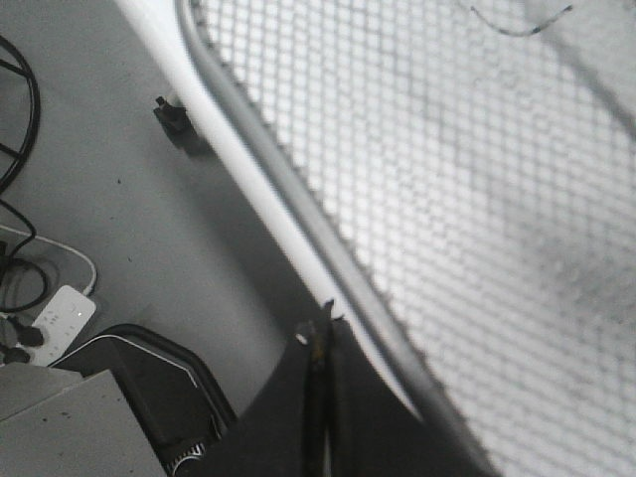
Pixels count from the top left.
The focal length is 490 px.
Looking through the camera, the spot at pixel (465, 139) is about 0.190 m away.
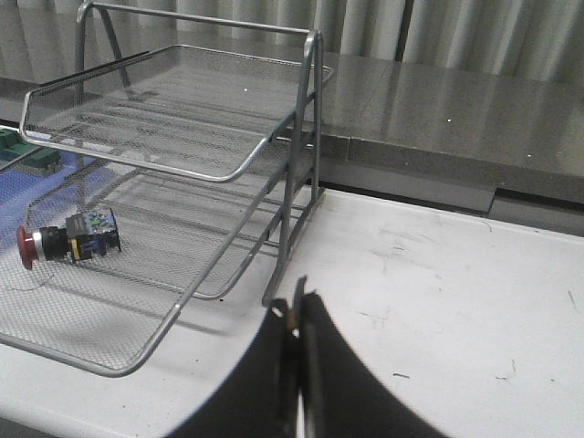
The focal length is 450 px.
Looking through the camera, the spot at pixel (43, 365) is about 0.406 m away.
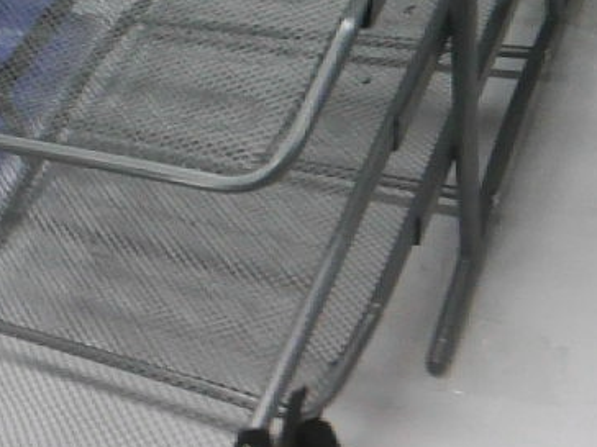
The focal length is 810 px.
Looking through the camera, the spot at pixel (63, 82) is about 0.309 m away.
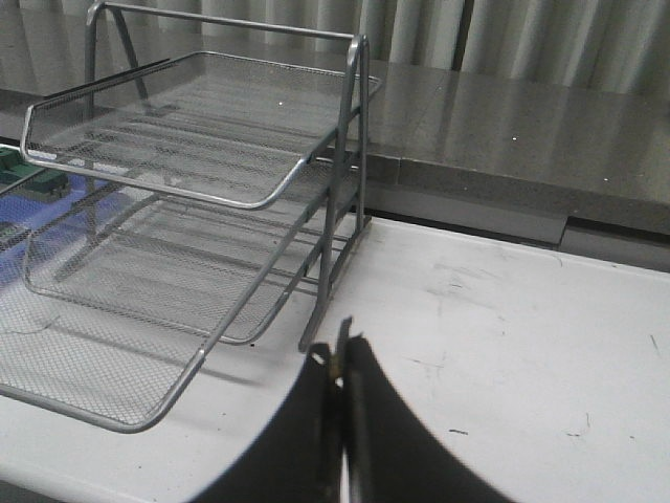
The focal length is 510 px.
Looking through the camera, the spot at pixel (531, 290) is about 0.608 m away.
